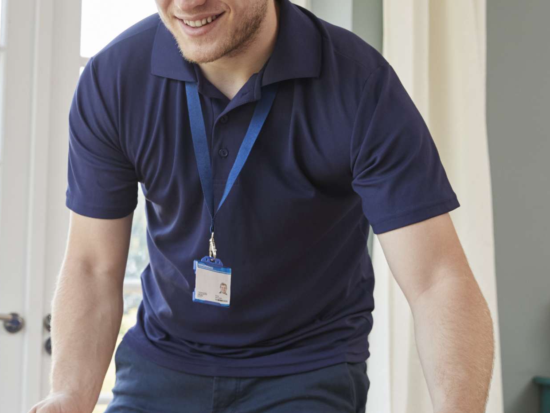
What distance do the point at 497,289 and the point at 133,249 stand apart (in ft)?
3.99

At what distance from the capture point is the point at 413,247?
1.68 metres

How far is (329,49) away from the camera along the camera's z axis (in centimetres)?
182

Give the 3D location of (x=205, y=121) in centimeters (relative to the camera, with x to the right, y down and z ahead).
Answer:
(-12, -15, 181)

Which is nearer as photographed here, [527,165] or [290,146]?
[290,146]

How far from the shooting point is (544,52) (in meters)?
3.61

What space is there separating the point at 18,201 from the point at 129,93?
47.1 inches

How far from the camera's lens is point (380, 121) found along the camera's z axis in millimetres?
1712

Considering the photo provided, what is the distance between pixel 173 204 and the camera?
185cm

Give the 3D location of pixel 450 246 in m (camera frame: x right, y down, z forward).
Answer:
(0.28, 0.07, 1.68)

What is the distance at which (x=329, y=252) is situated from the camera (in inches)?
72.2

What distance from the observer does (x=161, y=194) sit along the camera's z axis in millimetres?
1853

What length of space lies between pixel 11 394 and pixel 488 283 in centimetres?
145

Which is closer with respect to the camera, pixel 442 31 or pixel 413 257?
pixel 413 257

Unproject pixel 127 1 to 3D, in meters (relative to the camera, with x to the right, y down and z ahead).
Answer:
(-0.46, -0.64, 3.17)

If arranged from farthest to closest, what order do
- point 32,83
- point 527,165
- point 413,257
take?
point 527,165, point 32,83, point 413,257

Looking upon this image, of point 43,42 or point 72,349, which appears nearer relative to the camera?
point 72,349

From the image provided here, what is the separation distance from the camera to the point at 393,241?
1698 mm

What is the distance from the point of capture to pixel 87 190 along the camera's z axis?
190cm

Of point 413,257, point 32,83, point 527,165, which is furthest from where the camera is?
point 527,165

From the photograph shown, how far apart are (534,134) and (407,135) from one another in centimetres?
197

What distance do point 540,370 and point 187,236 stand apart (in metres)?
1.99

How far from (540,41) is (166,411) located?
234 centimetres
